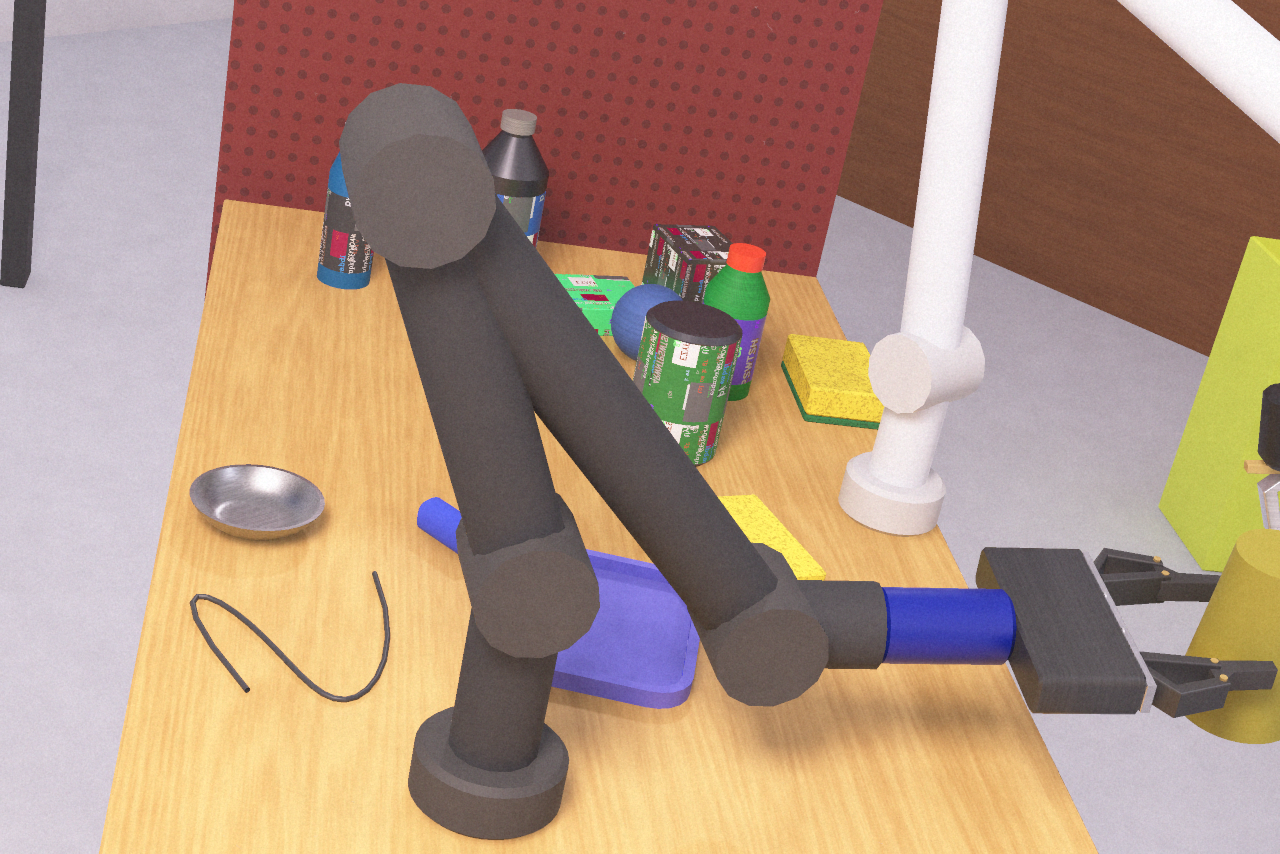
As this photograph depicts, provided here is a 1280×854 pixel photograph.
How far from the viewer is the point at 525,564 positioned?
1.01 meters

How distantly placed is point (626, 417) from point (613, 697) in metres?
0.27

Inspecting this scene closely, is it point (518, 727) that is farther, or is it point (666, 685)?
point (666, 685)

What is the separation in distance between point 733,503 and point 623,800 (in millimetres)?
317

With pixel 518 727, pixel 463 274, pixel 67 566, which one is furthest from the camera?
pixel 67 566

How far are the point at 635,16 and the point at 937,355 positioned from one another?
1.868ft

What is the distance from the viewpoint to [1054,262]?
4711 mm

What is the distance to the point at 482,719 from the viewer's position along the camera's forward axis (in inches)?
42.16

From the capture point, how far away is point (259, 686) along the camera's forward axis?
3.850ft

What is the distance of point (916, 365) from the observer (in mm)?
1435

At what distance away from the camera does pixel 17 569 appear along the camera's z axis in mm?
2863

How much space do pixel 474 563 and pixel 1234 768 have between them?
2.23 m

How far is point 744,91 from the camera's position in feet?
6.21

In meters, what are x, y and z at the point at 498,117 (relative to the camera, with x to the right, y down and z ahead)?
(-0.132, -0.289, 1.877)

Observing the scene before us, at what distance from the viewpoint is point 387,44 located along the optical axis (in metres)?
1.83

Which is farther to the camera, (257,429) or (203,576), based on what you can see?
(257,429)

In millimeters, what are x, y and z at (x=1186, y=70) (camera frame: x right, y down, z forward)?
(1197, -781, 4396)
